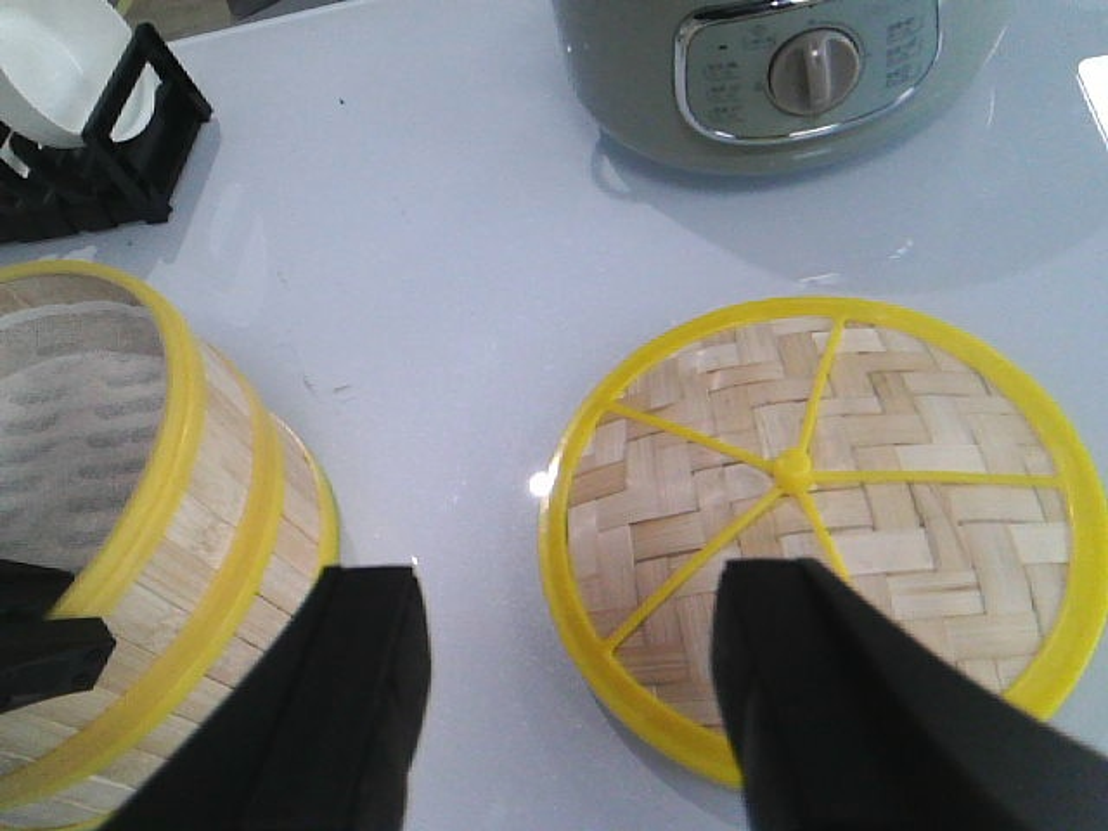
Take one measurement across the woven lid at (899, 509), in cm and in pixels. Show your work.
Actual size ≈ 21.8 cm
Opposite edges: (547, 586), (1092, 467)
Size in the image = √((1092 − 547)² + (586 − 467)²) = 558 px
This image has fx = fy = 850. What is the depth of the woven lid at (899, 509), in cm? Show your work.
Distance from the camera = focal length × actual size / size in the image = 850 × 21.8 / 558 = 33.2 cm
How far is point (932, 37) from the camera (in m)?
0.395
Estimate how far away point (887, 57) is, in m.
0.393
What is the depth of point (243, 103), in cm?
66.5
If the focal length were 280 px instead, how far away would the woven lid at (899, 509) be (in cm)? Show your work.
Distance from the camera = focal length × actual size / size in the image = 280 × 21.8 / 558 = 10.9 cm
